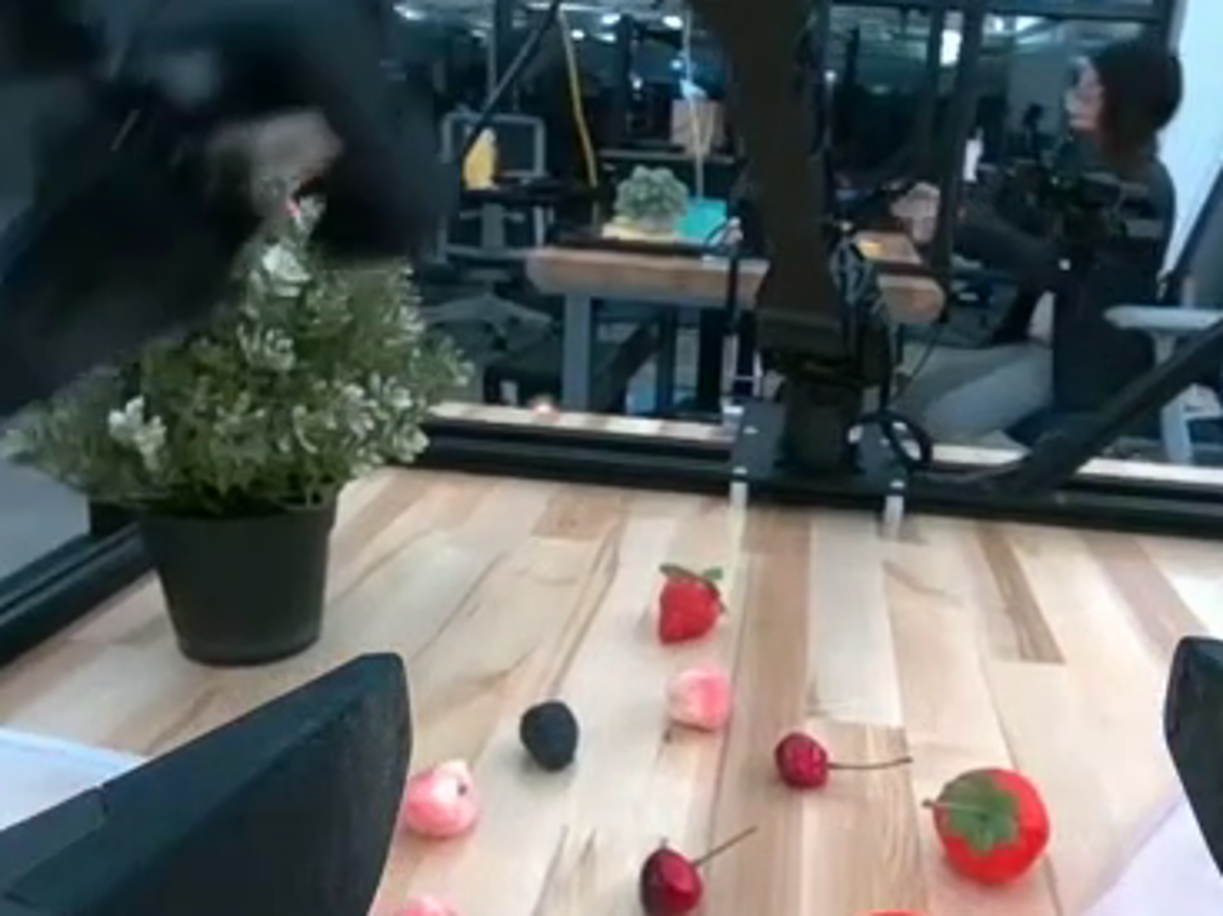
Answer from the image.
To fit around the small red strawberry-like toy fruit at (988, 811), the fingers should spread 3.9 centimeters.
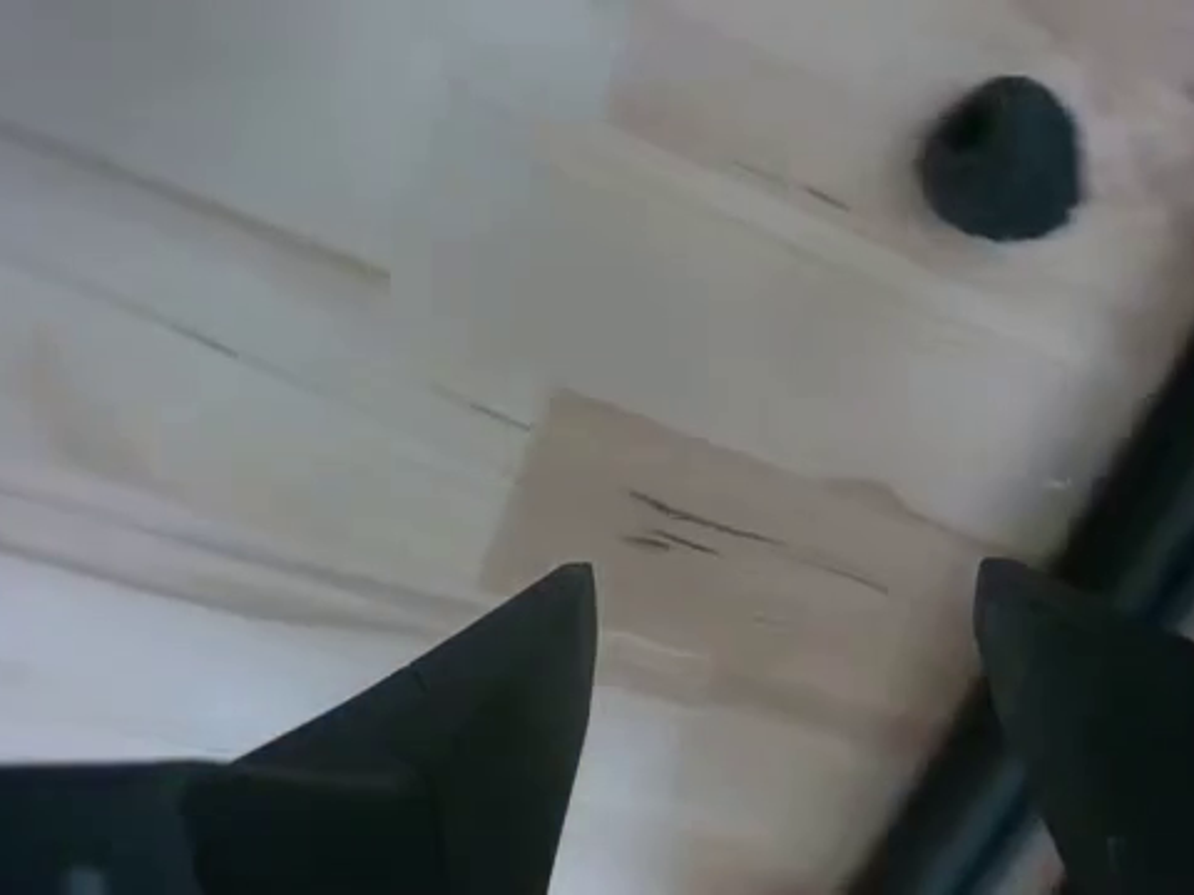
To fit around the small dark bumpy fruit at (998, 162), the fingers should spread 2.4 centimeters.
